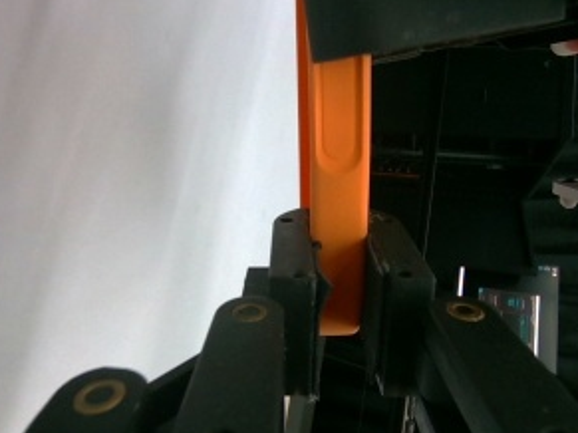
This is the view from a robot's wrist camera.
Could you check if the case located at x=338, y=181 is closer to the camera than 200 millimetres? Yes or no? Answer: yes
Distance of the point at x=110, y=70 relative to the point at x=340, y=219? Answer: Roughly 133 millimetres.
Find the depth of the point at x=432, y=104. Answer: Maybe 1192 millimetres.
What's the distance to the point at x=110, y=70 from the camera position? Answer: 174 millimetres or so.
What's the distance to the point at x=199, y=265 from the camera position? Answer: 255 millimetres, roughly.
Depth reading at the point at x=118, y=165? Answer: About 184 millimetres.
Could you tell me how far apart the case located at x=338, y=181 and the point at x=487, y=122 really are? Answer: Roughly 1650 millimetres.
